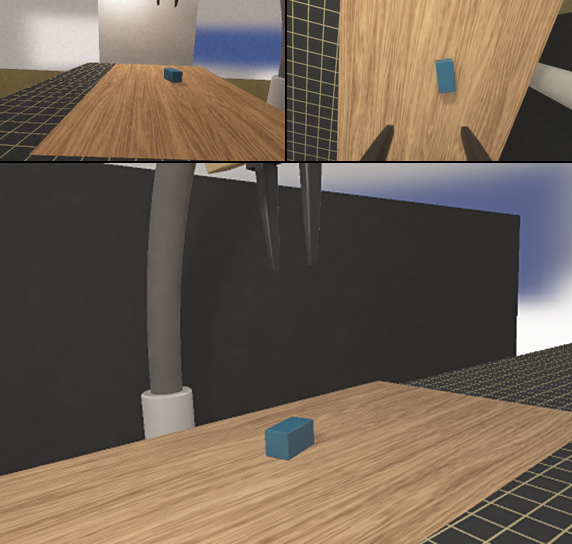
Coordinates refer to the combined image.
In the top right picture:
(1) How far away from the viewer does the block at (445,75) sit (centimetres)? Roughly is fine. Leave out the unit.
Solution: 28
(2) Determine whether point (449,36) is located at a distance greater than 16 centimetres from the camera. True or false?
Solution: true
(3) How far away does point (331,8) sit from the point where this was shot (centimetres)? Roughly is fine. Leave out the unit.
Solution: 28
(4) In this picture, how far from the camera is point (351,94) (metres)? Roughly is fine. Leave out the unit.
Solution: 0.33
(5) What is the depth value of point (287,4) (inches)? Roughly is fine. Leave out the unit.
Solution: 11
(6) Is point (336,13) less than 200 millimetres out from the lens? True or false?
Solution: false
